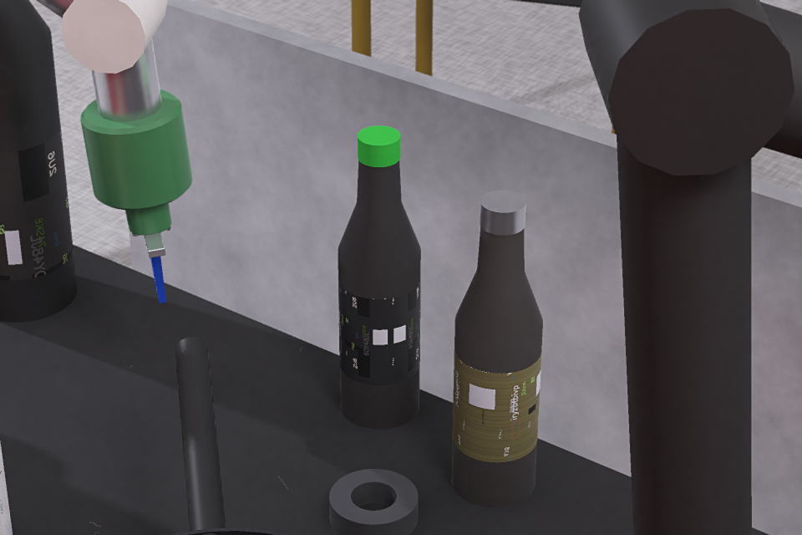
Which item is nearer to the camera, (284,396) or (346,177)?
(284,396)

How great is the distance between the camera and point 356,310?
1377mm

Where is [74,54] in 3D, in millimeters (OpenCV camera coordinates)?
(-220, -144, 1291)

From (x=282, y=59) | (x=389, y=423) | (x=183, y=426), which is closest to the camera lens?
(x=183, y=426)

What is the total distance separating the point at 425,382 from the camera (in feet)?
5.759

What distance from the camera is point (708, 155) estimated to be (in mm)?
693

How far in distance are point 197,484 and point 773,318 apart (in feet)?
1.735

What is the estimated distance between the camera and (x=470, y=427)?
131.9 centimetres

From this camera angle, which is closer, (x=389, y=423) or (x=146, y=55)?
(x=146, y=55)

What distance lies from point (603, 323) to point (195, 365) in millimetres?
461

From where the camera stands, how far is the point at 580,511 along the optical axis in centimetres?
134.5

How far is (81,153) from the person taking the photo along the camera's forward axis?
124.02 inches

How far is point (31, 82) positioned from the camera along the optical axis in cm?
145.2

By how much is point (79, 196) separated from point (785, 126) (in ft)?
7.922

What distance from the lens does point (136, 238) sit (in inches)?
75.46

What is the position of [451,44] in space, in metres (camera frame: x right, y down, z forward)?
(0.093, -0.409, 3.514)

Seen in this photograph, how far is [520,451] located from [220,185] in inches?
22.85

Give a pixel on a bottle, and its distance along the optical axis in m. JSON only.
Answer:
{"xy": [497, 364], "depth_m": 1.284}
